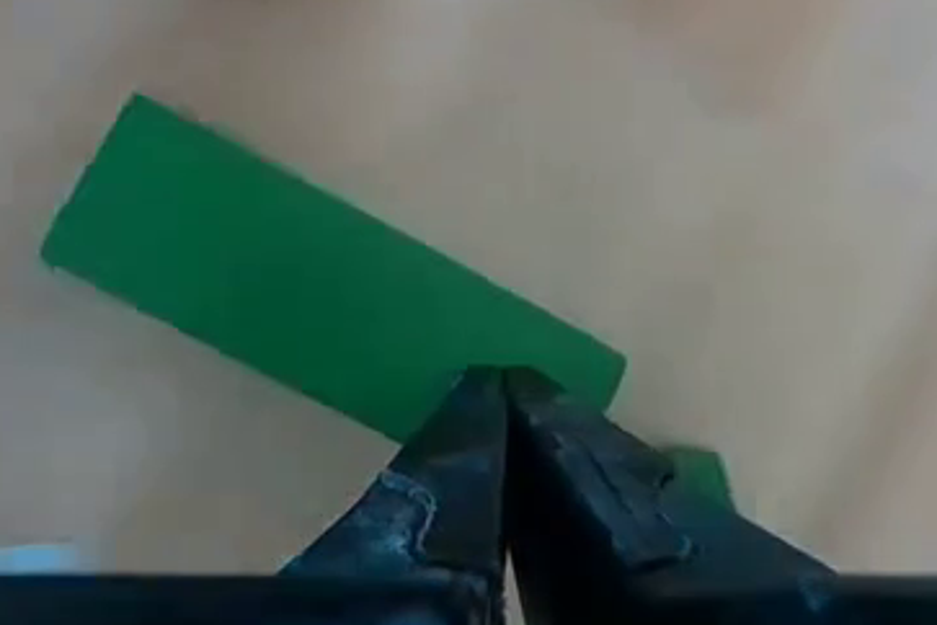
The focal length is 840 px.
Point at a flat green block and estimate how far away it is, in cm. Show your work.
Position in the image: (298, 277)
Opposite edges: (293, 387), (379, 220)
Apparent span = sqrt((379 - 293)^2 + (387 - 220)^2) = 188 px
Physical span ≈ 2.7 cm
Depth = focal length * physical span / apparent span = 840 * 2.7 / 188 = 12.1 cm
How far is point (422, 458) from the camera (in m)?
0.078
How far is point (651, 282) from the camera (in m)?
0.131
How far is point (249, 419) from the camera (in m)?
0.117
